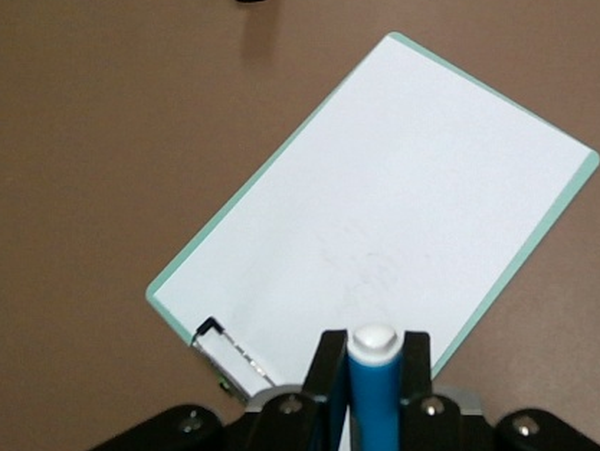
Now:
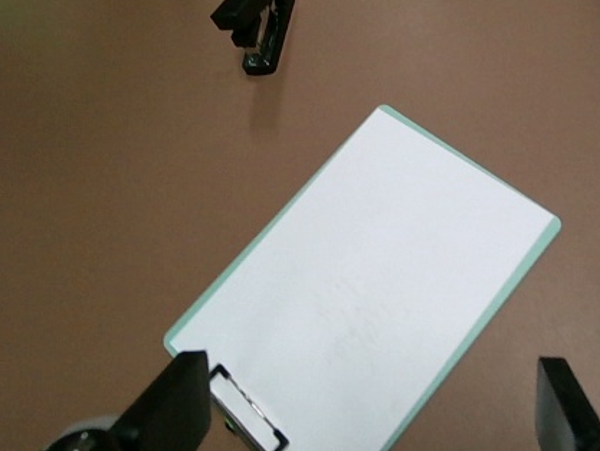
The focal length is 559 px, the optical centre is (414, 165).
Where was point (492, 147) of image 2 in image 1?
[519, 76]
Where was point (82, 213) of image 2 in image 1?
[49, 153]
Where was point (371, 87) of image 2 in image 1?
[380, 12]
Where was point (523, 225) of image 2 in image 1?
[557, 160]
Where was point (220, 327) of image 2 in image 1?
[212, 277]
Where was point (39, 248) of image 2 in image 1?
out of view
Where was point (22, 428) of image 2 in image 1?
out of view
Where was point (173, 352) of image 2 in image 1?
[157, 305]
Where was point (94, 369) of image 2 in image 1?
[65, 325]
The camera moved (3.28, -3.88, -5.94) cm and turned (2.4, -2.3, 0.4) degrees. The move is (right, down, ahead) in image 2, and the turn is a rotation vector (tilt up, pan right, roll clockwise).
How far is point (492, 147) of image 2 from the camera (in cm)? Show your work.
Match in image 1: (519, 76)
Lens distortion: small
Without the rotation = (519, 76) rotated by (-2.4, 2.3, -0.4) degrees = (541, 98)
Shift in x = 541 - 492 = 49 px
Pixels from centre = 541 - 414 = 127 px
Depth = (focal length · move right - pixels from centre · move ahead) / shift = (559 · 3.28 - 127 · (-5.94)) / 49 = (1833.52 - (-754.38)) / 49 = 2587.9 / 49 = 52.8 cm
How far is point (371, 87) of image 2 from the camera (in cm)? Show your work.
Match in image 1: (380, 12)
Lens distortion: small
Without the rotation = (380, 12) rotated by (-2.4, 2.3, -0.4) degrees = (402, 37)
Shift in y = 37 - 87 = -50 px
Pixels from centre = 37 - 165 = -128 px
Depth = (focal length · move down - pixels from centre · move ahead) / shift = (559 · (-3.88) - (-128) · (-5.94)) / (-50) = (-2168.92 - 760.32) / (-50) = -2929.24 / (-50) = 58.6 cm
